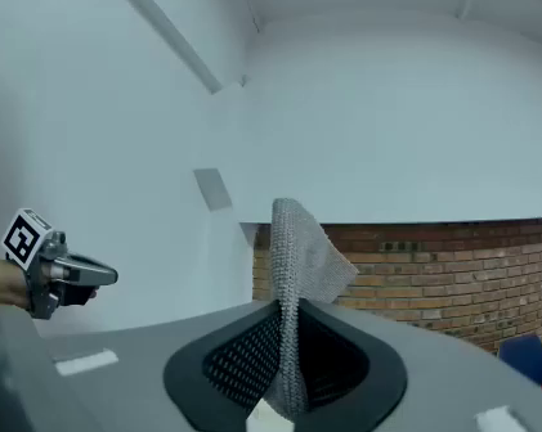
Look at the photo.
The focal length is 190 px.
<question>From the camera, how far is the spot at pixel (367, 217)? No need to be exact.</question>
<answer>about 78 cm</answer>
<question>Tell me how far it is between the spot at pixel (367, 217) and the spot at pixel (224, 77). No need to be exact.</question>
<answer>about 107 cm</answer>
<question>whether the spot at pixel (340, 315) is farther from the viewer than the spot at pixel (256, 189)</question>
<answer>nope</answer>
